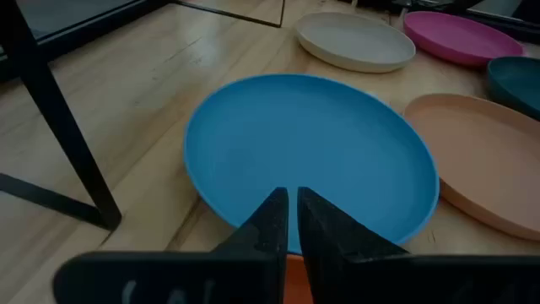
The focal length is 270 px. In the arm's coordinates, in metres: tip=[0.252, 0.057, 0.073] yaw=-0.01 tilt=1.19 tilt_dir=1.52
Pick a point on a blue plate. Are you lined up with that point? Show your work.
Blue plate: pixel (308, 152)
Spot straight below the gripper: (271, 294)
Error right in the picture: about 0.032 m
Error up in the picture: about 0.122 m
Picture right, in the arm's axes = (cos(yaw), sin(yaw)) = (cos(-0.01), sin(-0.01)) = (1.000, -0.010)
Picture up, in the arm's axes = (-sin(yaw), cos(yaw)) = (0.010, 1.000)
Move = error right * picture right + error up * picture up = 0.032 * (1.000, -0.010) + 0.122 * (0.010, 1.000) = (0.033, 0.122) m
Goal = tip + move = (0.252, 0.057) + (0.033, 0.122) = (0.285, 0.179) m
Length of the move = sqrt(0.033^2 + 0.122^2) = 0.126 m
Lined up (within 0.02 m)? 0.126 >= 0.02, so no
